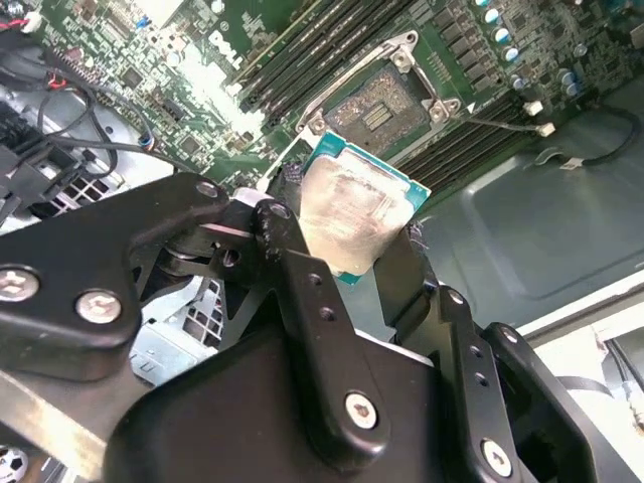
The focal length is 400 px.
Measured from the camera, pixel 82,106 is 11.5 inches away.
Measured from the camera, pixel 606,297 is 7.3 inches away.
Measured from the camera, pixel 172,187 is 3.8 inches away.
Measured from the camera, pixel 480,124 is 11.2 inches away.
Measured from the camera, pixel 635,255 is 7.8 inches away.
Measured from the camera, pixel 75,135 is 11.5 inches away.
